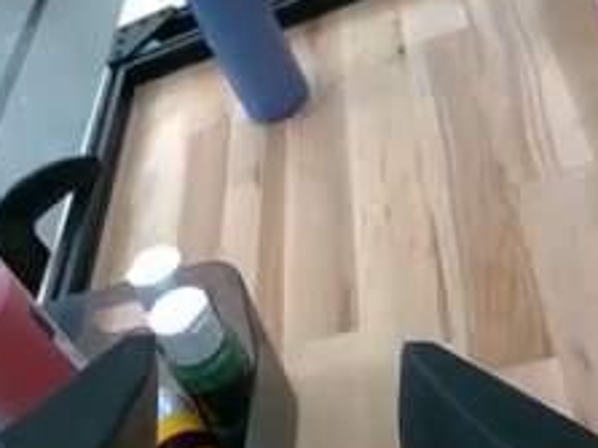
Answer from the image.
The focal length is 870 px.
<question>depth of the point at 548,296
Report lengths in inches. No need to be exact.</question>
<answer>17 inches</answer>
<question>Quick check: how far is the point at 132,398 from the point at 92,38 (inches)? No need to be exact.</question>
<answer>123 inches</answer>
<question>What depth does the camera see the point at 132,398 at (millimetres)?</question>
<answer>86 millimetres</answer>
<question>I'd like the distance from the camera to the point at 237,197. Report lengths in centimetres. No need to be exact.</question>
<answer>58 centimetres</answer>
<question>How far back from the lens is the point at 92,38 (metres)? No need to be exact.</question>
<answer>3.04 metres</answer>
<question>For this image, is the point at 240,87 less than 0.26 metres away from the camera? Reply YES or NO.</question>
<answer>NO</answer>
